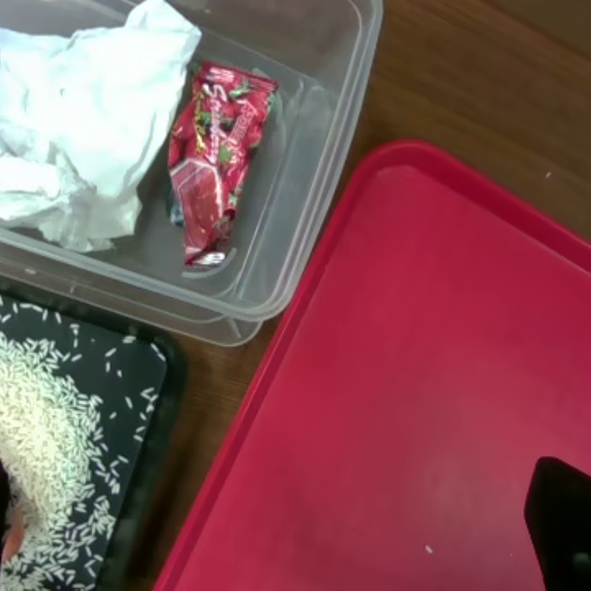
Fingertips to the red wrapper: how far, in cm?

roughly 26.8 cm

